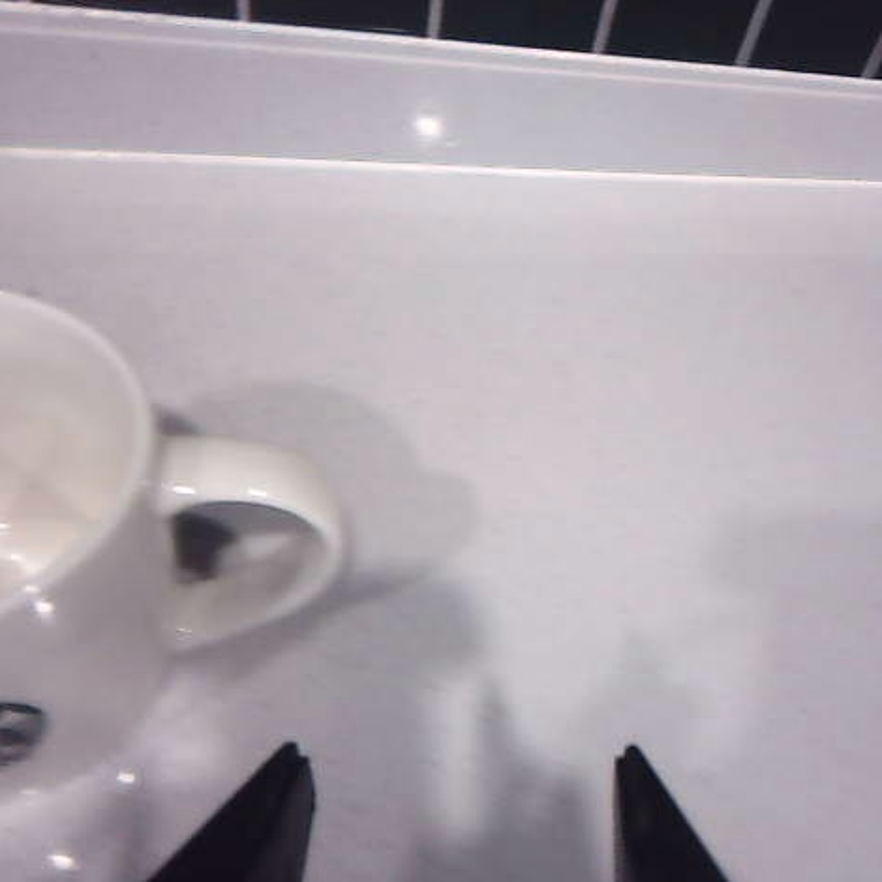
If the mug at pixel (x=68, y=607) were stacked directly on top of the white handle at pixel (x=205, y=471), which way would the mug at pixel (x=68, y=607) have to shift sideways in the image: right or left? right
After turning the picture upside down, would the white handle at pixel (x=205, y=471) end up nearer the top edge than the mug at pixel (x=68, y=607)? no
Sideways bump of the mug at pixel (x=68, y=607) with the gripper: trailing edge is left or right, camera view? right
Measuring in pixels up from the bottom edge of the photo, is the mug at pixel (x=68, y=607) at a lesser height than the white handle at pixel (x=205, y=471)? yes
